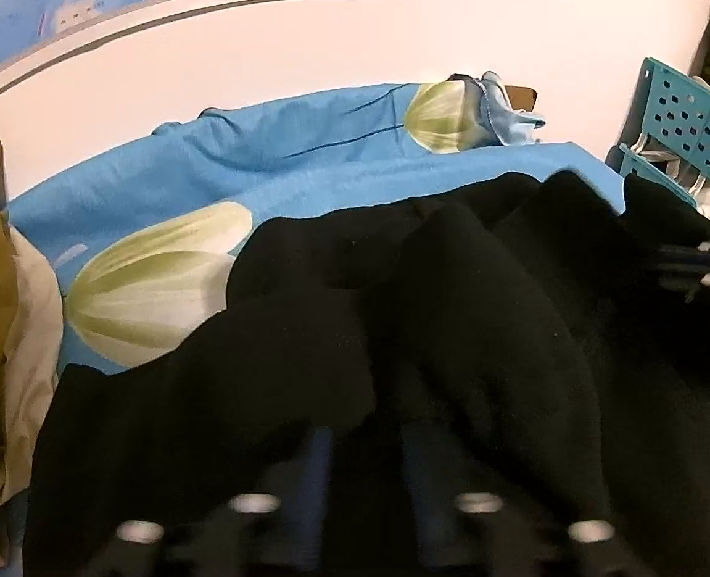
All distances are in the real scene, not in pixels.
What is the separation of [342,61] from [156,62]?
147 mm

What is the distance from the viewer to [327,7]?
236 millimetres

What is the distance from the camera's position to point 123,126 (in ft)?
0.724

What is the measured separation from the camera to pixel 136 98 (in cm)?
21.4

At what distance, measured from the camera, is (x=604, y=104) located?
0.456 m

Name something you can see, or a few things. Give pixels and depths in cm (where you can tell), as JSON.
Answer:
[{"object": "large black fabric garment", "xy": [424, 345]}, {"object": "blue flower-printed sheet", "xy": [300, 129], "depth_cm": 28.5}]

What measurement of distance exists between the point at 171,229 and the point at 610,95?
2.075 feet

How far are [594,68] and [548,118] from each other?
12.4cm

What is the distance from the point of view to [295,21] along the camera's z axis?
234 millimetres

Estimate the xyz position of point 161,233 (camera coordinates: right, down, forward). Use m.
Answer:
(-0.126, -0.039, 0.225)

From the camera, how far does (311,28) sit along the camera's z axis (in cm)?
24.4

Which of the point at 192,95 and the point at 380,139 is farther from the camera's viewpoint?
the point at 380,139

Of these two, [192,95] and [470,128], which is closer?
[192,95]

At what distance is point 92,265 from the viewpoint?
0.210 meters

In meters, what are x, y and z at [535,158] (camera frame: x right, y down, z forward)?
(0.157, -0.119, 0.295)

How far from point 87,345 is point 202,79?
19.7 cm

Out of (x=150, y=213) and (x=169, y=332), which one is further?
(x=150, y=213)

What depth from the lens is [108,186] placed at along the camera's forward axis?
22.2 centimetres
